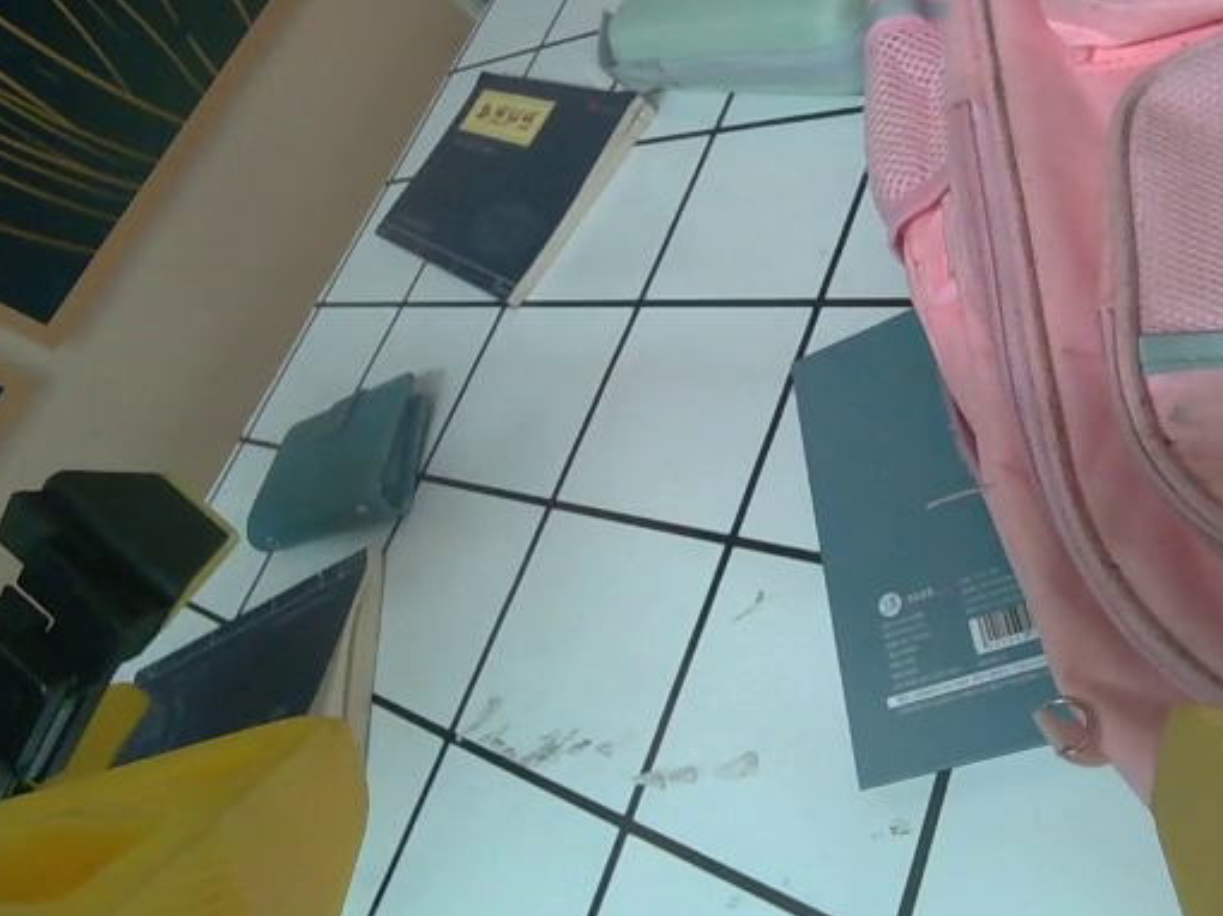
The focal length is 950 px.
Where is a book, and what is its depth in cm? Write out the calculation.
Location: (531, 149)
Edge pixels: (447, 270), (573, 86)
Size in the image = √((573 - 447)² + (270 - 86)²) = 223 px
Actual size ≈ 12.9 cm
Depth = focal length × actual size / size in the image = 950 × 12.9 / 223 = 55.0 cm
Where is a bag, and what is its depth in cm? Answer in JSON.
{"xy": [344, 468], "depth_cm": 46.5}
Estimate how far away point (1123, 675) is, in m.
0.187
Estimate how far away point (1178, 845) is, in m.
0.089
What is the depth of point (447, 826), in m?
0.347
